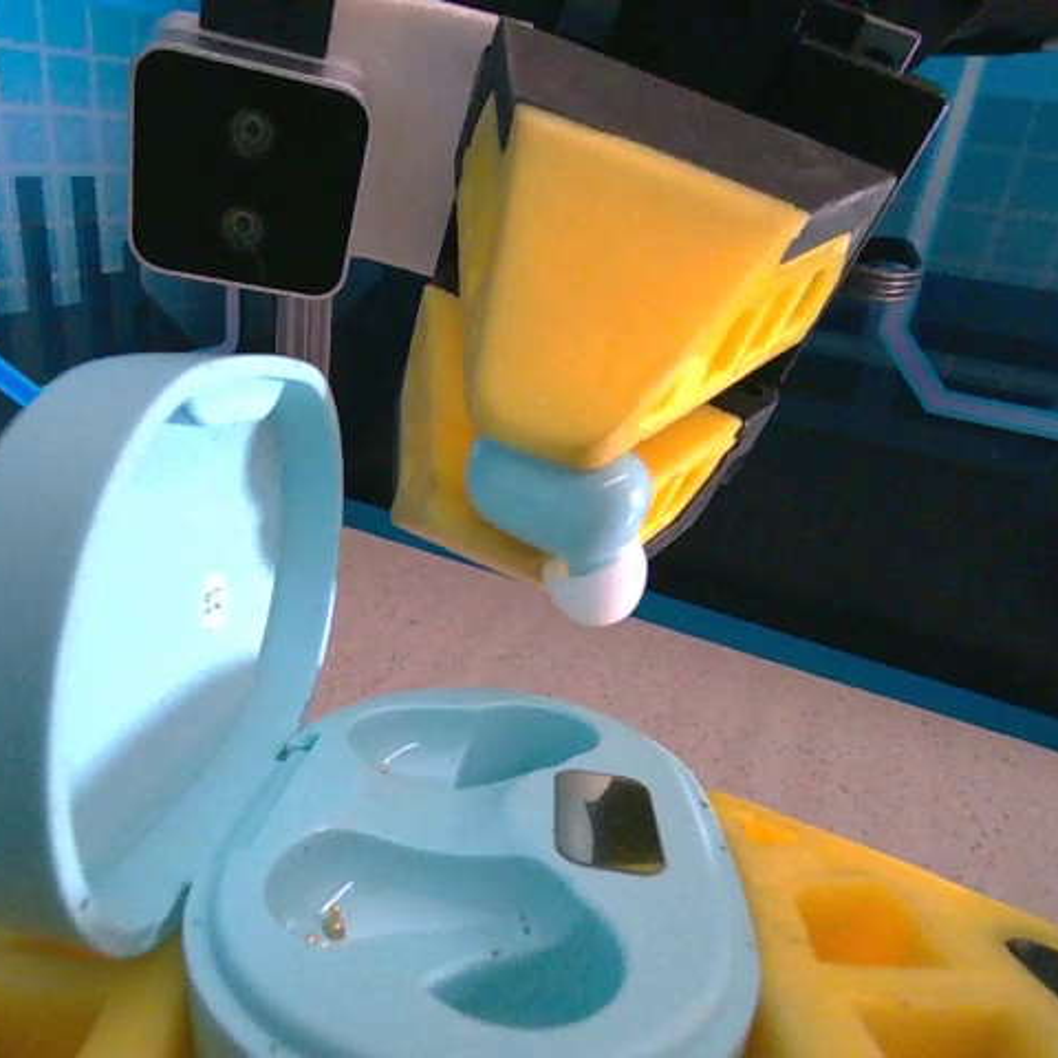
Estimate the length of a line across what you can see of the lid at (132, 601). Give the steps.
Real span ≈ 3.7 cm
Edge pixels: (48, 934), (195, 358)
Apparent span = √((195 - 48)² + (934 - 358)²) = 594 px
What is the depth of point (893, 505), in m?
0.65
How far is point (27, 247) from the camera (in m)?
0.56
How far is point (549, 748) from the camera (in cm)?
8.7
